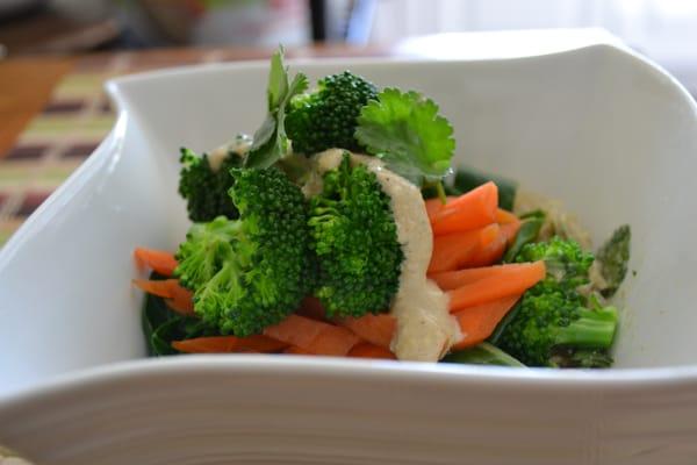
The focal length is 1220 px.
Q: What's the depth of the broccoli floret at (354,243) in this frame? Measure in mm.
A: Approximately 311 millimeters.
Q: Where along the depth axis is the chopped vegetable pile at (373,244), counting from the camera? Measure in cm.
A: Maybe 31.6 centimeters.
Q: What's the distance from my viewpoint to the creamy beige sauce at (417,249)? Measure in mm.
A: About 320 millimeters.
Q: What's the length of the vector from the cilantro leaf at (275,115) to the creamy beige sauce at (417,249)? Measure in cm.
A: About 5.3 centimeters, straight-line.
